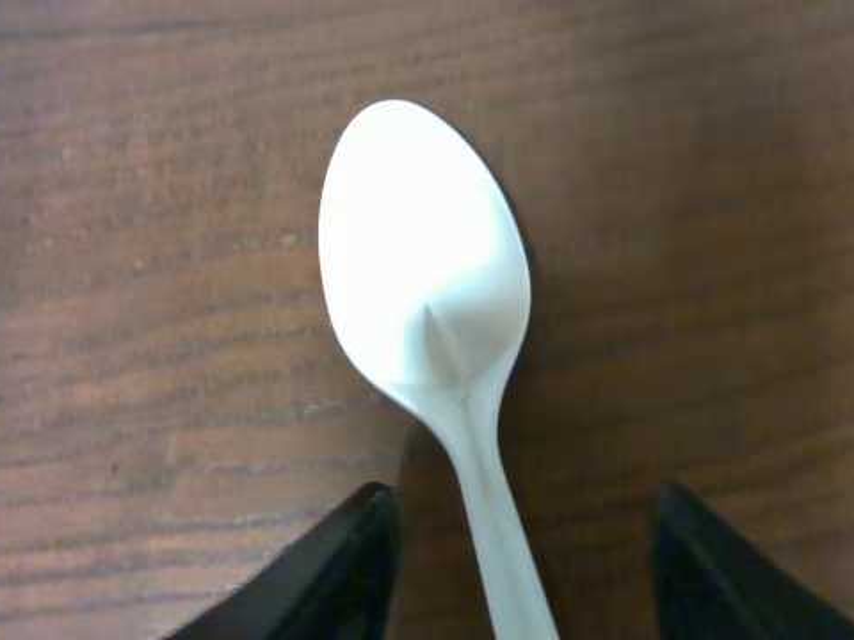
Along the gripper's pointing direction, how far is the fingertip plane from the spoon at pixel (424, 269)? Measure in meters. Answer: That'd be 0.028 meters.
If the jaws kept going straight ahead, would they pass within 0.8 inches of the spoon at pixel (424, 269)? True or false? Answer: False
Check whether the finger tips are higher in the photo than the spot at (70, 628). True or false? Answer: True.
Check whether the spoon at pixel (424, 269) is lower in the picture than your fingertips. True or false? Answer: False.
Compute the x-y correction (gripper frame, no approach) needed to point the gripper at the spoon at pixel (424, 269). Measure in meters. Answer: Move the gripper 0.016 meters to the left and 0.035 meters up.
